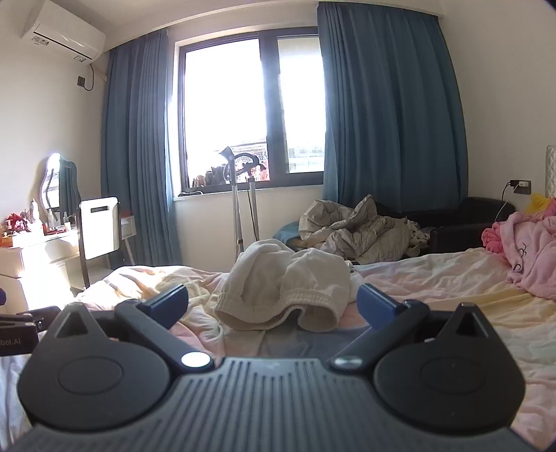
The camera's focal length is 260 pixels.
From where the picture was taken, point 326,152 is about 1.72 m away.
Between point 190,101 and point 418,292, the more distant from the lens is point 190,101.
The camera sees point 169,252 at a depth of 1.92 m.
